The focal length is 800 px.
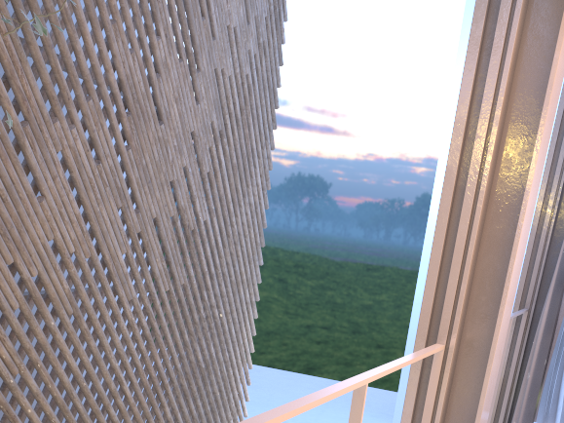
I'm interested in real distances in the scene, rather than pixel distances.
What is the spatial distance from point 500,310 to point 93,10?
2214 millimetres

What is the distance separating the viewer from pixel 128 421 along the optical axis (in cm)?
375

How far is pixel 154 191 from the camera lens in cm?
395

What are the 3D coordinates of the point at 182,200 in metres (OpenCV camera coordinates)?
(-0.47, -0.04, 4.25)

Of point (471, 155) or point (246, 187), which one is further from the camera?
point (246, 187)

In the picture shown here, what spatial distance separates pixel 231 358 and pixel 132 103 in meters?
2.00

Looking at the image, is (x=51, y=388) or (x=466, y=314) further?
(x=51, y=388)

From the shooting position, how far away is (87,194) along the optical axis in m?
3.36

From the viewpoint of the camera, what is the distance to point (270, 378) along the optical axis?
12110mm

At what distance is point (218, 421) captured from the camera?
5060mm

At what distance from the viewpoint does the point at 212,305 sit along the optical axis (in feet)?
15.8

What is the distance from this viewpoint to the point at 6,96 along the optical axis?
9.28 feet

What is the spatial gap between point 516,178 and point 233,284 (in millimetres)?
3591

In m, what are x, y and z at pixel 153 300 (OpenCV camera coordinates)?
(-0.61, 0.39, 4.01)

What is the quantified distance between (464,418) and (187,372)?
9.83 ft

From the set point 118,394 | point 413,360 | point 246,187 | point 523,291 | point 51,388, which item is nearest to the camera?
point 413,360

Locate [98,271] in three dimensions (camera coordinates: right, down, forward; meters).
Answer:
(-0.73, 0.22, 3.44)

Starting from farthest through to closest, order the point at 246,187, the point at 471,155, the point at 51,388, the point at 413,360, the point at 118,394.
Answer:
the point at 246,187
the point at 118,394
the point at 51,388
the point at 471,155
the point at 413,360

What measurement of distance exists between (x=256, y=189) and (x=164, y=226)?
54.9 inches

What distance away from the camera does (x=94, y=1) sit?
3500mm

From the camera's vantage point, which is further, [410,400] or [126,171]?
[126,171]

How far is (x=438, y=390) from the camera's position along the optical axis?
1.62m

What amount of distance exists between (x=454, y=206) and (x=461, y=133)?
0.12m
